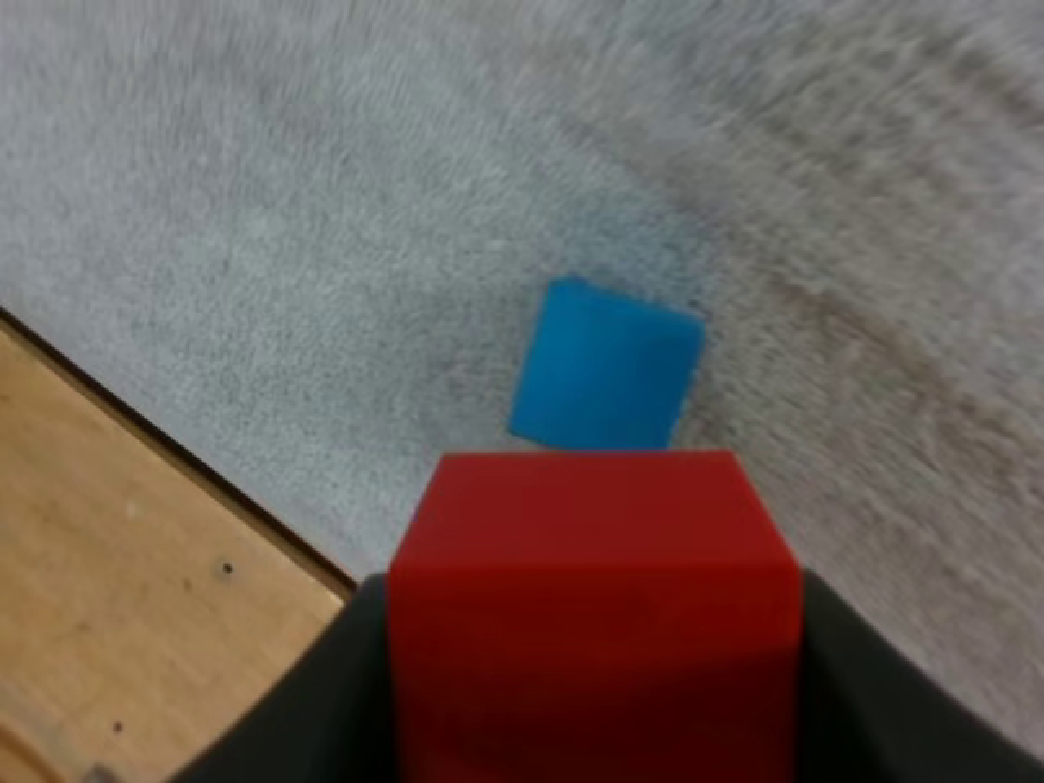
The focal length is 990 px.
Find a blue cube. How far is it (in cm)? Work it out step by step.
Pixel: (609, 369)
Endpoints: (527, 351), (685, 400)
Span in pixels = √((685 − 527)² + (400 − 351)²) = 165 px
Real span ≈ 4.2 cm
Distance = focal length × real span / span in pixels = 990 × 4.2 / 165 = 25.2 cm
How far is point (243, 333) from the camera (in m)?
0.311
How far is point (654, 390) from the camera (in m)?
0.252
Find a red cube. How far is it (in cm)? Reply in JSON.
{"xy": [594, 602], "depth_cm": 10.0}
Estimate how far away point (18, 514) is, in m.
0.332
